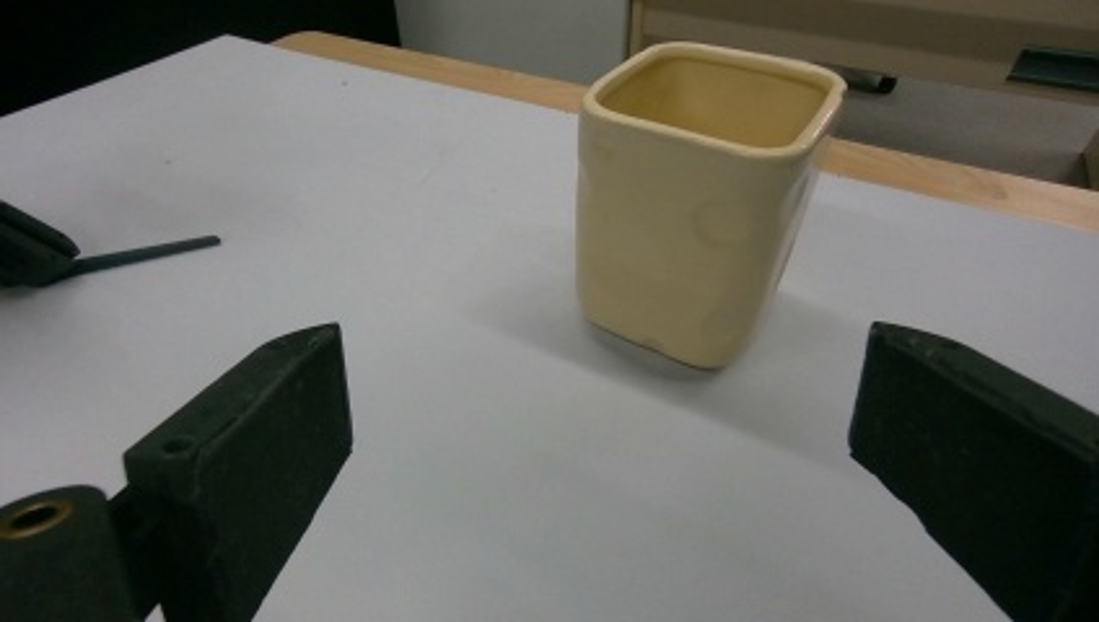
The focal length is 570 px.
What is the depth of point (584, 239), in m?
0.232
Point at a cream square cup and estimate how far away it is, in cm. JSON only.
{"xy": [701, 206], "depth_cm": 19.0}
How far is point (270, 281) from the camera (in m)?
0.299
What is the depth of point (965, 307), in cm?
27.5
